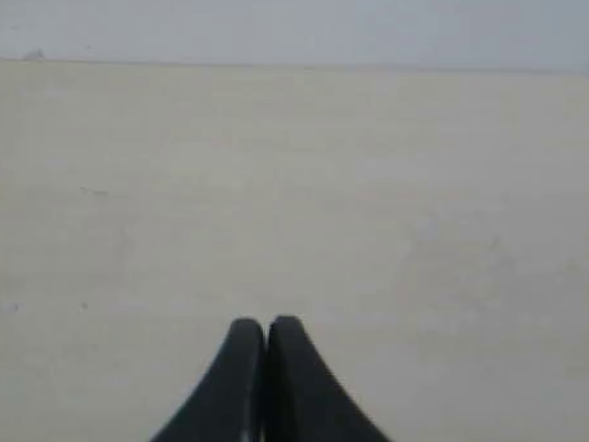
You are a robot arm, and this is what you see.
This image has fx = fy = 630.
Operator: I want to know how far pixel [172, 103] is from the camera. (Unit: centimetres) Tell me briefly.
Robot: That's 58.6 centimetres.
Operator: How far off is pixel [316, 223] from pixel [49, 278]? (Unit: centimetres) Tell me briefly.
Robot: Somewhere around 17.9 centimetres.
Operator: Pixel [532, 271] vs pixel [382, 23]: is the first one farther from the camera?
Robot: No
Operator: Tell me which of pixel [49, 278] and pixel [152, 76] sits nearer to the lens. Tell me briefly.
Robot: Pixel [49, 278] is nearer the lens.
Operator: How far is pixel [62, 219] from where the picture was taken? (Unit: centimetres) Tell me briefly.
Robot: The camera is 43.7 centimetres from pixel [62, 219].
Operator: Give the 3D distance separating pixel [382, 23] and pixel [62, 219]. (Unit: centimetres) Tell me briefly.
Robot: About 37.1 centimetres apart.
